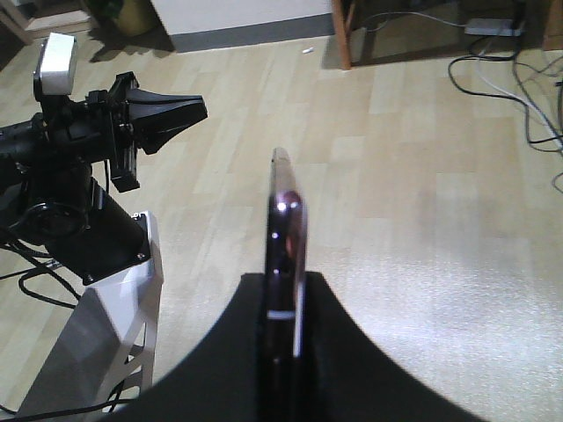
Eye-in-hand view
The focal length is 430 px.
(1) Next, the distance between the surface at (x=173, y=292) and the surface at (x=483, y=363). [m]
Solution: 0.84 metres
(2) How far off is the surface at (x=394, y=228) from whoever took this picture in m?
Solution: 1.36 metres
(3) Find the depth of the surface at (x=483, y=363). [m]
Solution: 1.01 metres
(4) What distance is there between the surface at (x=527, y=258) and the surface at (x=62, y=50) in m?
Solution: 1.22 metres
